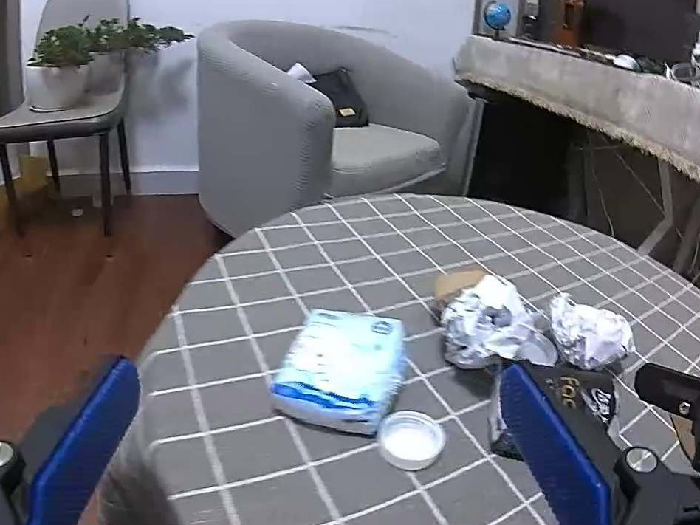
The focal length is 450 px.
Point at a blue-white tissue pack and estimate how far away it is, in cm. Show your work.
Pixel: (342, 375)
Opposite edges: (286, 355), (402, 383)
Apparent size = sqrt((402 - 286)**2 + (383 - 355)**2) = 119 px
Physical size ~ 6.1 cm
Distance from the camera = focal length * physical size / apparent size = 450 * 6.1 / 119 = 23.1 cm
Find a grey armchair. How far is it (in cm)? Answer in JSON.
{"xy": [276, 151], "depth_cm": 97.8}
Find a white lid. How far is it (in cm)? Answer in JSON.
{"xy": [412, 441], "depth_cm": 19.4}
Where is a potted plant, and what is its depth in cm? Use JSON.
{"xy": [59, 65], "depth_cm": 109.8}
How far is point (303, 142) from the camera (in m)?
0.907
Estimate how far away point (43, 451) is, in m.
0.067
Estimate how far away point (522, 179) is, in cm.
166.2
